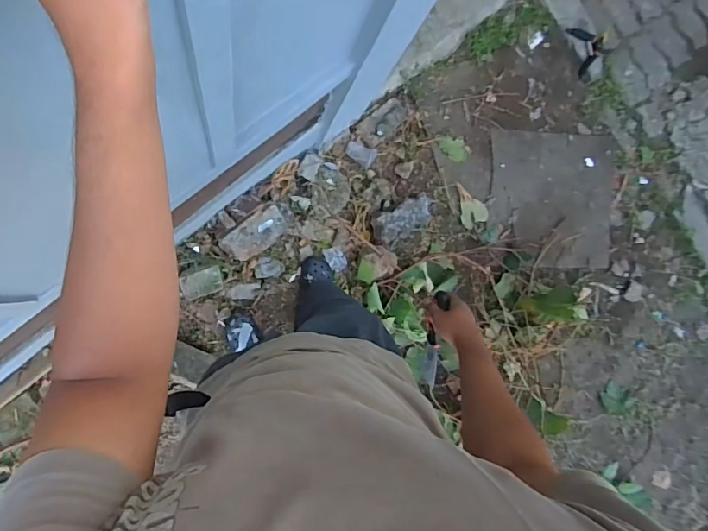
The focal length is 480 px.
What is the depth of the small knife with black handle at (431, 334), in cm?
90.6
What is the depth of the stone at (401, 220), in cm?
163.7
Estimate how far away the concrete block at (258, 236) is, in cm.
149.1
